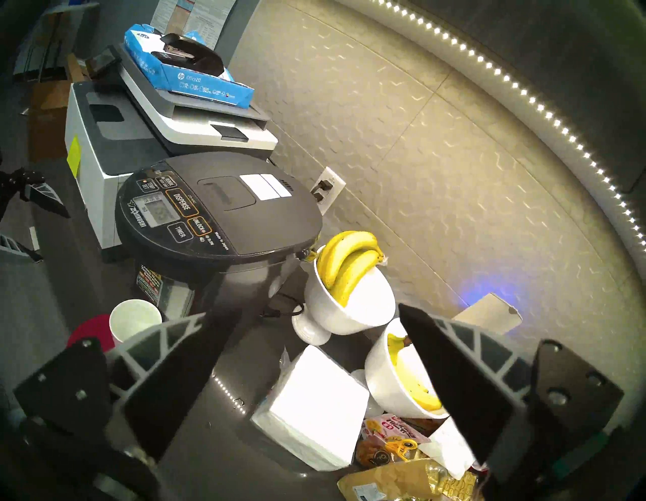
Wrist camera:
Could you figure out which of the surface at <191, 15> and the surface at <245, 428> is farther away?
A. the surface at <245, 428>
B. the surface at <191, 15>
B
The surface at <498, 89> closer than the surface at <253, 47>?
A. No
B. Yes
B
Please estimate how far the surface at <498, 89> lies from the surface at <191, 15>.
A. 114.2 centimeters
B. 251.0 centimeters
A
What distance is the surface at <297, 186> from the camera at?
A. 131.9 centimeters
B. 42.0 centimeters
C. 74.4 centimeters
B
